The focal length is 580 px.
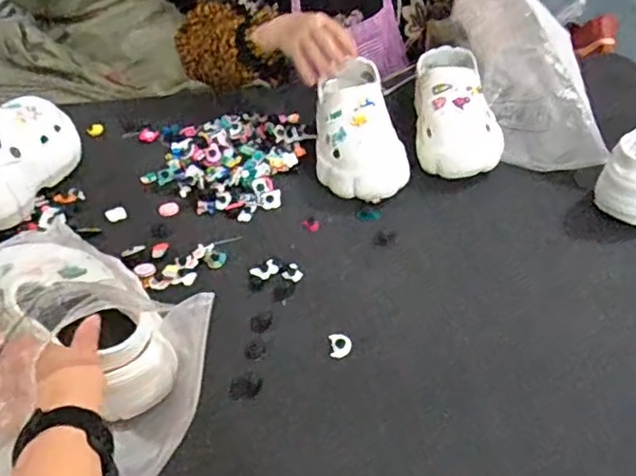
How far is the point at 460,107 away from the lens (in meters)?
0.825

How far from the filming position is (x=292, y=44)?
88.5 centimetres

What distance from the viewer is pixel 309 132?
3.105ft

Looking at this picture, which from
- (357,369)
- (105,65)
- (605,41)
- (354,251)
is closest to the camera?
(357,369)

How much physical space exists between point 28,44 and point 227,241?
2.054m

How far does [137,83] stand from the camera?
2.520 metres

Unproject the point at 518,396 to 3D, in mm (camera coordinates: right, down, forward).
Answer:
(200, 158, 552)

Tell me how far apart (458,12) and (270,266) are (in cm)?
53.6

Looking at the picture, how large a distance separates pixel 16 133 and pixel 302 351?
0.517m

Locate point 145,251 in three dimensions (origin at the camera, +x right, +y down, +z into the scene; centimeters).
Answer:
(-21.2, 2.0, 75.5)

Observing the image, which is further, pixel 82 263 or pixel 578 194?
pixel 578 194

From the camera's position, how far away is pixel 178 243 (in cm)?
77.1

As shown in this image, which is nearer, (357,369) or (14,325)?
(14,325)

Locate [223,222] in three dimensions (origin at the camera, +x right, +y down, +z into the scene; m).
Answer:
(-0.123, -0.018, 0.802)

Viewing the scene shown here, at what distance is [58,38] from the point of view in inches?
101.96

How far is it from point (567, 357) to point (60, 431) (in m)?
0.458

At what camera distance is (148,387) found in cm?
54.5

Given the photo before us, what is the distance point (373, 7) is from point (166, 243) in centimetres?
63.7

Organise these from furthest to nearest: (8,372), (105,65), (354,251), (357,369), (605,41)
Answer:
(105,65), (605,41), (354,251), (357,369), (8,372)

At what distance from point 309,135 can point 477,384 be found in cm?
51.5

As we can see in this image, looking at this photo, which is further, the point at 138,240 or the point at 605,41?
the point at 605,41

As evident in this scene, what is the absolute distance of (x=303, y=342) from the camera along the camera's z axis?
2.024 ft

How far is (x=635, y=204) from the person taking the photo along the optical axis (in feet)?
2.239
